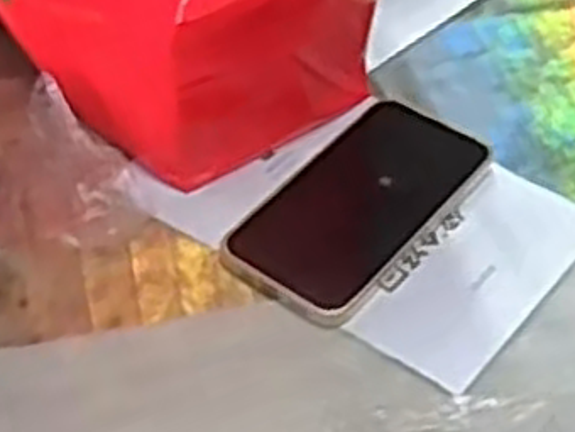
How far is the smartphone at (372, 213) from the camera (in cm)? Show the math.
Edges: (267, 295), (446, 124)
Actual span across the line of sight ≈ 12.6 cm
Apparent span = √((446 − 267)² + (295 − 124)²) = 248 px
Focal length ≈ 1140 px
Depth = focal length × actual span / apparent span = 1140 × 12.6 / 248 = 57.9 cm
